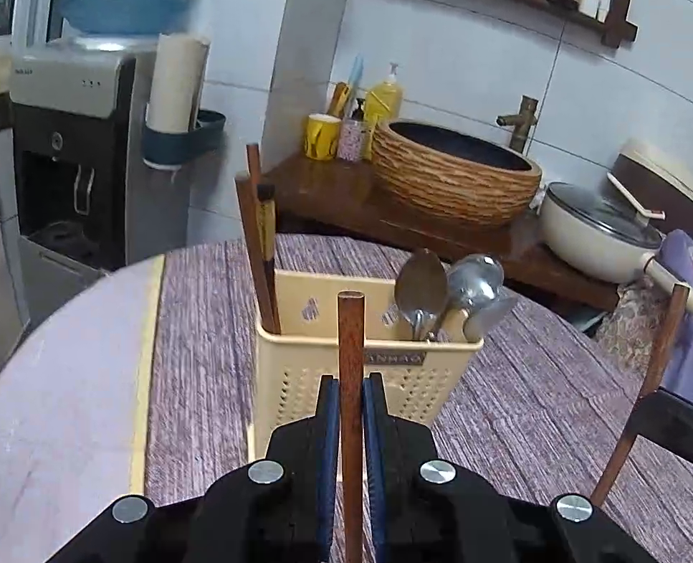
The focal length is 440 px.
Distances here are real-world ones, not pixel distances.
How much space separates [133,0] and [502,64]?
2.925 feet

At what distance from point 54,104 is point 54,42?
7.58 inches

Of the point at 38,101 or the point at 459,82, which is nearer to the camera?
the point at 38,101

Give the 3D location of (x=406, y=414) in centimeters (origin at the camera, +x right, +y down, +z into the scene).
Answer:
(4.2, 9.3, 29.5)

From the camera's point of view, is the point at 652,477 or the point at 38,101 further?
the point at 38,101

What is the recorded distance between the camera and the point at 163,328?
1.421ft

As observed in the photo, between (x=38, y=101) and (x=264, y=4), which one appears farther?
(x=264, y=4)

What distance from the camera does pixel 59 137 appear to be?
642 millimetres

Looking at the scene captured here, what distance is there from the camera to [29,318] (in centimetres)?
88.8

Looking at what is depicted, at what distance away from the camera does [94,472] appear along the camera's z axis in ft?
0.90

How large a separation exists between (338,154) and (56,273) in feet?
2.40

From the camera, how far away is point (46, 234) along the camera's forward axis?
0.80 meters

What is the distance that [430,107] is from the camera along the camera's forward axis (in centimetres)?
110.4

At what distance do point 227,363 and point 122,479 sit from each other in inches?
6.43

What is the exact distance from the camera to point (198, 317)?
1.514ft

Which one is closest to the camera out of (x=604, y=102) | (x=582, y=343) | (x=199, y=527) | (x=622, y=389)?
(x=199, y=527)

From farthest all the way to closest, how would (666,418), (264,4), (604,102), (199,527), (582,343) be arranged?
(604,102), (264,4), (582,343), (666,418), (199,527)

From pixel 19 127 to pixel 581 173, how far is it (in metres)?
1.37

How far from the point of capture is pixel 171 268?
1.722ft

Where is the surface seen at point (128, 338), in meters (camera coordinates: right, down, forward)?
(-0.222, 0.059, 0.406)

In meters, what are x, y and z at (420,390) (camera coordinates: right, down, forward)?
(0.048, 0.071, 0.279)

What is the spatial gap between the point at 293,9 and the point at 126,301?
25.78 inches

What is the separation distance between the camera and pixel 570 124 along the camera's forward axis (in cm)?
102.6
